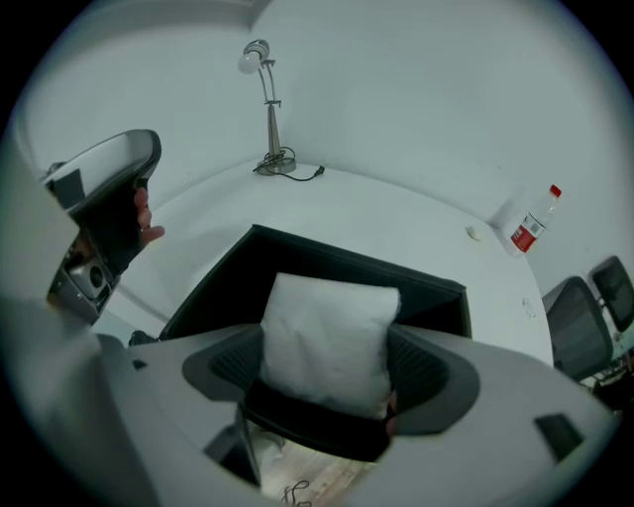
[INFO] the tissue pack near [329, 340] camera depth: 2.8 inches.
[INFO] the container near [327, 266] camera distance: 5.1 inches.
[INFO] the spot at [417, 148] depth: 13.9 inches.
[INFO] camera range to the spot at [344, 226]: 11.7 inches.
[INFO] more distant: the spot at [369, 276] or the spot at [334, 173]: The spot at [334, 173].
